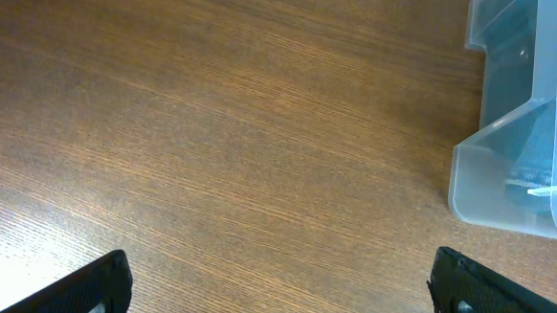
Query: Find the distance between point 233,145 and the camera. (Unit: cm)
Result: 28.3 cm.
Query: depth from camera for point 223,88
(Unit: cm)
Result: 29.3 cm.
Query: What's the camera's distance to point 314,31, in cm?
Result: 30.5 cm.
